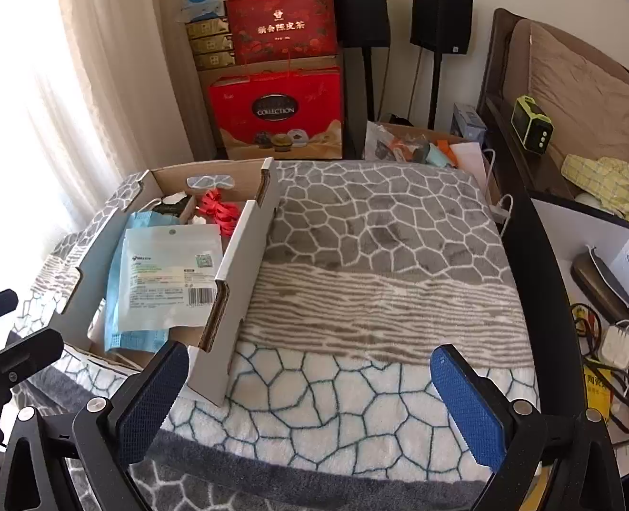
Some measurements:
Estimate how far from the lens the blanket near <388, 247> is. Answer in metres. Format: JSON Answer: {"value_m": 0.30}
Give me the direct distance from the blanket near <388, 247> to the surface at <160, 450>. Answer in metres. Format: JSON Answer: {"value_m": 0.29}
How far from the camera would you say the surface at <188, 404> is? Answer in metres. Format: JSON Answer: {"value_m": 0.20}
